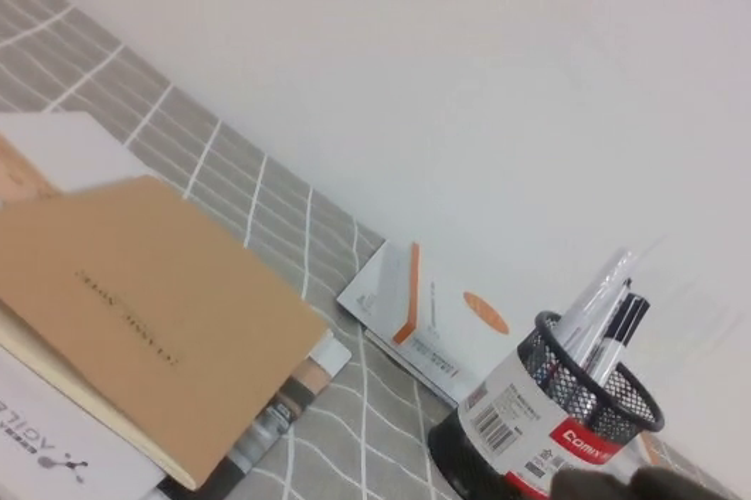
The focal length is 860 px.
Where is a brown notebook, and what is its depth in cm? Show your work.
Location: (170, 317)
Endpoints: (40, 201), (264, 406)
Apparent size = sqrt((264 - 40)**2 + (406 - 201)**2) = 304 px
Real size ~ 14.1 cm
Depth = focal length * real size / apparent size = 860 * 14.1 / 304 = 39.9 cm
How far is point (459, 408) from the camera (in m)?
0.503
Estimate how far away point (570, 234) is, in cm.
76.5
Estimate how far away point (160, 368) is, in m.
0.359
